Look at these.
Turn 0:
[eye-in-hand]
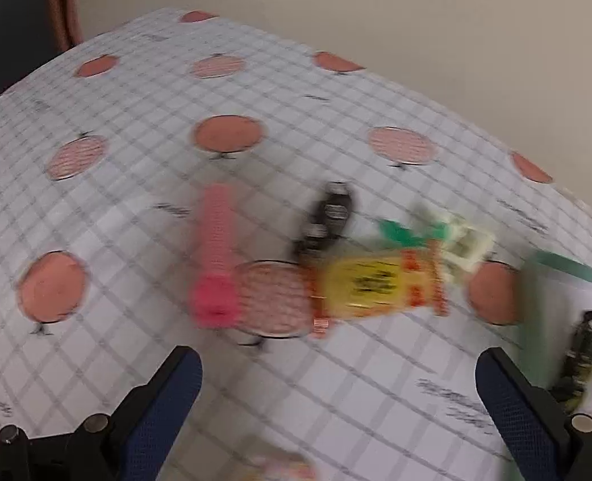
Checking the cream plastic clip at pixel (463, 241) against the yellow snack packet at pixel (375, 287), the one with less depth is the yellow snack packet.
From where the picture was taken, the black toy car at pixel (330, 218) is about 9.6 inches away.
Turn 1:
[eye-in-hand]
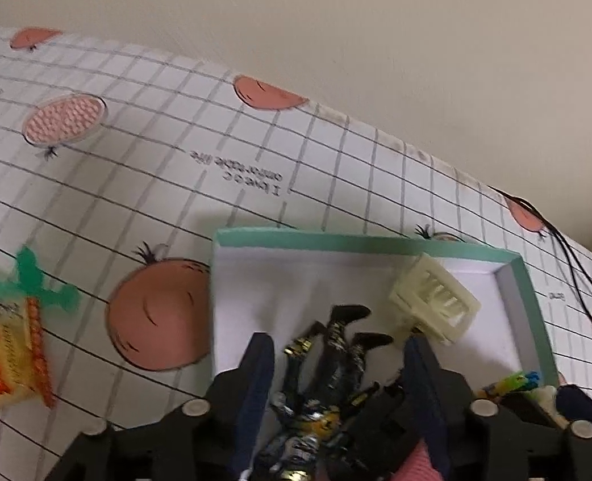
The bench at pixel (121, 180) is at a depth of 8.1 inches.
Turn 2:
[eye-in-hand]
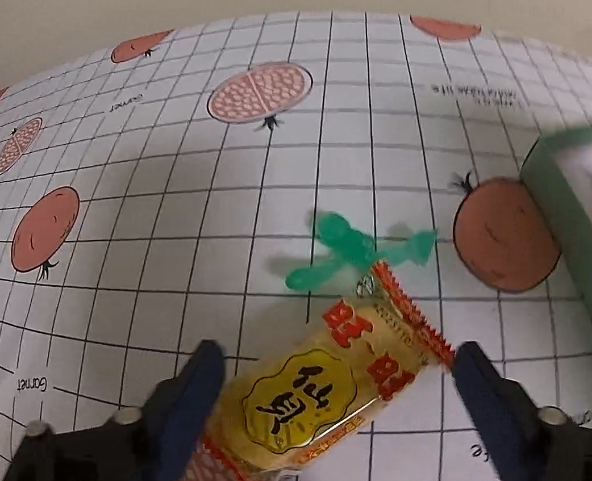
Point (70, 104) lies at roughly 10.3 inches from the camera.
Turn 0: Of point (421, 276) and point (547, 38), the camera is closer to point (421, 276).
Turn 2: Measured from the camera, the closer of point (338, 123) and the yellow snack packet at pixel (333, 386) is the yellow snack packet at pixel (333, 386).
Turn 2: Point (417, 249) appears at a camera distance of 6.1 inches.
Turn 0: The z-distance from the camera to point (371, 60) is 18.2 inches.
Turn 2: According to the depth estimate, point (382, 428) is 4.8 inches from the camera.
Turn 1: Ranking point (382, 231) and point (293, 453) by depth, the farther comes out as point (382, 231).
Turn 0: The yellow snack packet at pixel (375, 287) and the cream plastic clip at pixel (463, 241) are 3.5 inches apart.
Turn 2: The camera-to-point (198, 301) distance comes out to 6.2 inches.
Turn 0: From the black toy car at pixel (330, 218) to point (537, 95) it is 13.4 inches.
